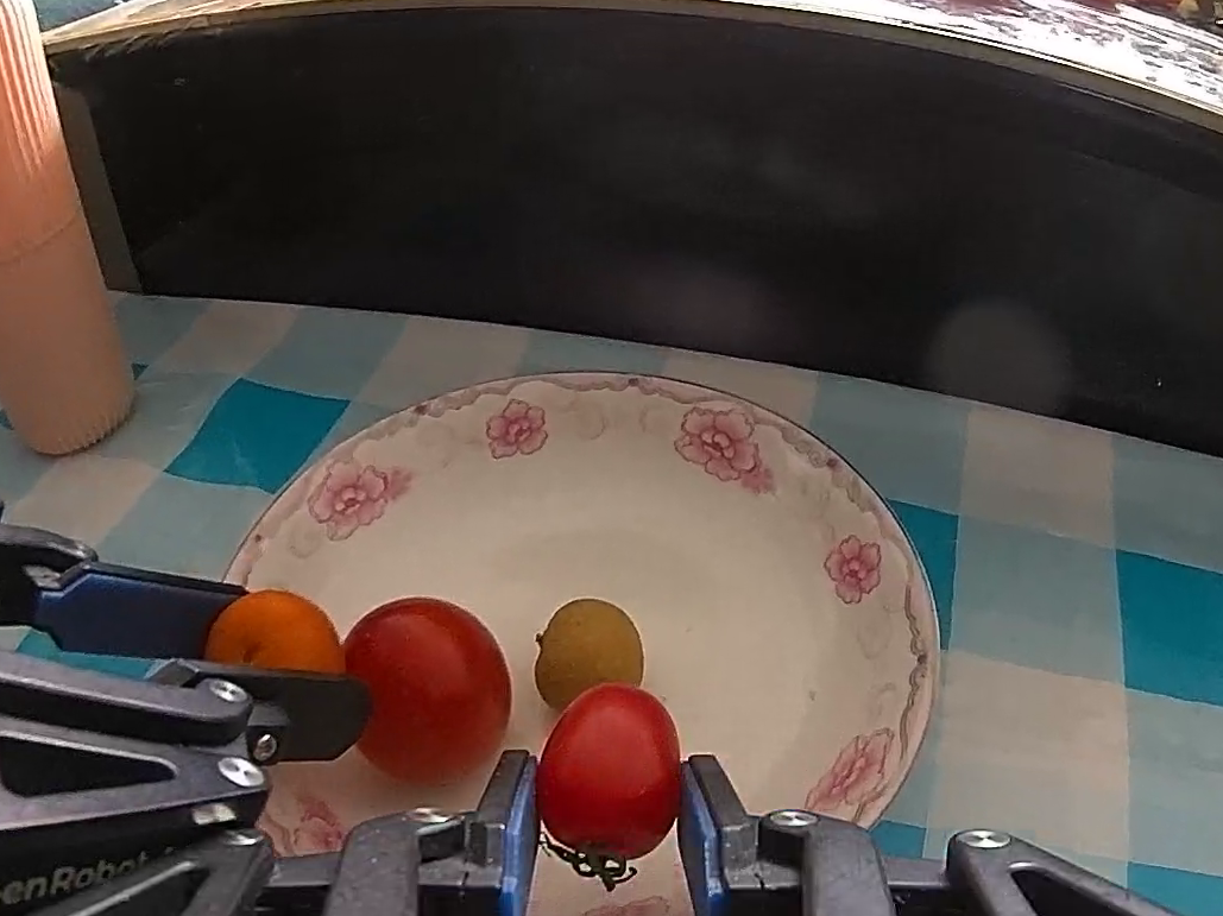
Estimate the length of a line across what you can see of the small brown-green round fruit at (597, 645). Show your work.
Real size ≈ 2.6 cm
Opposite edges: (535, 665), (637, 633)
Apparent size = sqrt((637 - 535)^2 + (665 - 633)^2) = 107 px
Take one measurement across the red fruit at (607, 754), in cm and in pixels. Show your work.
Real size ≈ 2.9 cm
Opposite edges: (607, 684), (607, 856)
Apparent size = 856 - 684 = 172 px
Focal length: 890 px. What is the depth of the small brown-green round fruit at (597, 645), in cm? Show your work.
Distance from the camera = focal length * real size / apparent size = 890 * 2.6 / 107 = 21.6 cm
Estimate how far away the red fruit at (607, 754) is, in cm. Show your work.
Distance from the camera = focal length * real size / apparent size = 890 * 2.9 / 172 = 15.0 cm
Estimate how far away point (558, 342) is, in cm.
34.0
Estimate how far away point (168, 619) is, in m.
0.17
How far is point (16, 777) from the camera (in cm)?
8.7
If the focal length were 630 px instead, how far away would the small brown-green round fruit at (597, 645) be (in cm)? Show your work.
Distance from the camera = focal length * real size / apparent size = 630 * 2.6 / 107 = 15.3 cm
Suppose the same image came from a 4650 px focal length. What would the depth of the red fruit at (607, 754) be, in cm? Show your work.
Distance from the camera = focal length * real size / apparent size = 4650 * 2.9 / 172 = 78.4 cm
